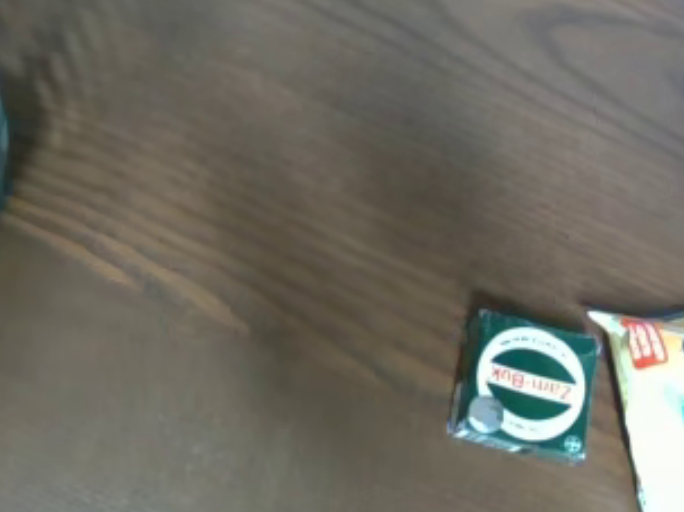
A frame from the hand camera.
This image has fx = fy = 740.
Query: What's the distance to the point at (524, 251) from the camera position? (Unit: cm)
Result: Its depth is about 41.4 cm.
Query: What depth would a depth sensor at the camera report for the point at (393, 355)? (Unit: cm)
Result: About 38.0 cm from the camera.
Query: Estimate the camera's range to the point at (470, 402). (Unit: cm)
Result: Roughly 35.4 cm from the viewpoint.
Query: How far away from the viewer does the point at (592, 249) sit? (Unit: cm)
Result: I'd say 42.2 cm.
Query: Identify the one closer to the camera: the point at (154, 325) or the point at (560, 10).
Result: Should be the point at (154, 325).
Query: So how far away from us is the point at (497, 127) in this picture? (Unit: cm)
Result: 44.1 cm, roughly.
